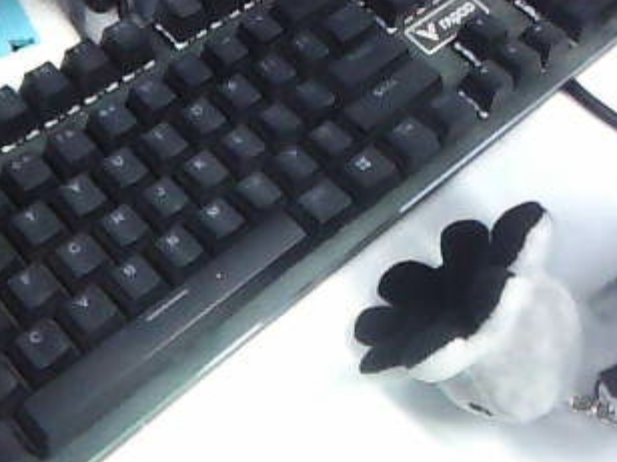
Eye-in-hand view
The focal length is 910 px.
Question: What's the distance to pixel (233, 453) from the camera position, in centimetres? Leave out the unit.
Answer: 33

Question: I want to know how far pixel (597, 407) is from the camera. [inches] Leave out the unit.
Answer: 14

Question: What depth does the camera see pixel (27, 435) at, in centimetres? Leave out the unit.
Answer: 29

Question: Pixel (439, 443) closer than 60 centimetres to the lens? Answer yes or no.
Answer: yes

